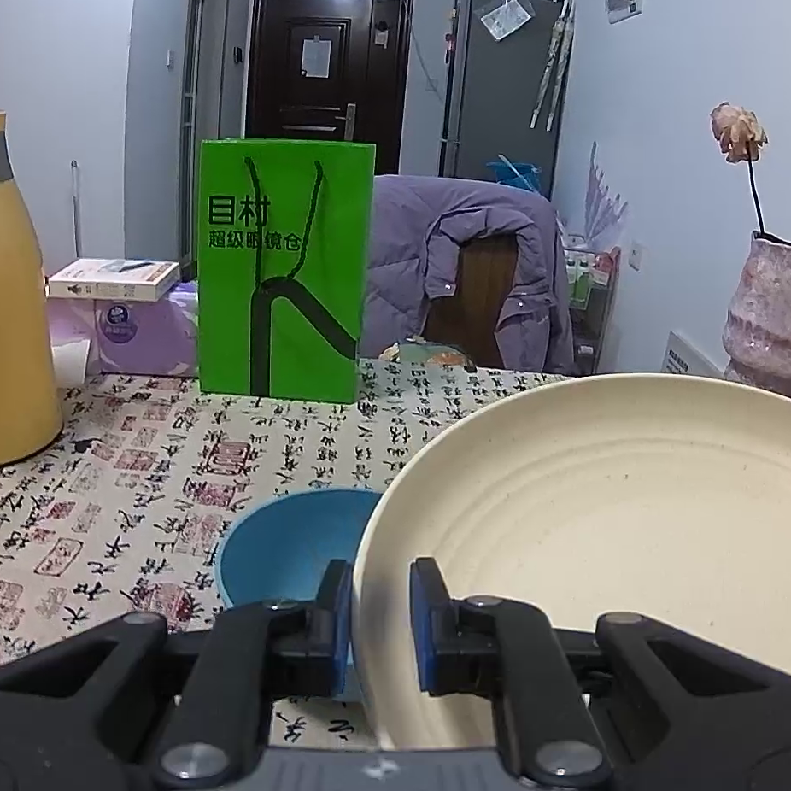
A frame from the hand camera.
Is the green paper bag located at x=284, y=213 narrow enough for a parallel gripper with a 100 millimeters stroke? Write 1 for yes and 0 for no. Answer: 0
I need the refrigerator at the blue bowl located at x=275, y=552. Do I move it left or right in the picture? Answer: Left
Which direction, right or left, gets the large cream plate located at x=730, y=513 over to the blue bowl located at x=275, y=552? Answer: Left
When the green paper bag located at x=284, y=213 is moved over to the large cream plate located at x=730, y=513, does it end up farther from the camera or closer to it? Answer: Closer
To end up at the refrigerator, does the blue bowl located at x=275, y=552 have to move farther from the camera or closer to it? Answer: Farther
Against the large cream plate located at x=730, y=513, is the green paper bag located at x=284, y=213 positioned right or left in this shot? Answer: Left
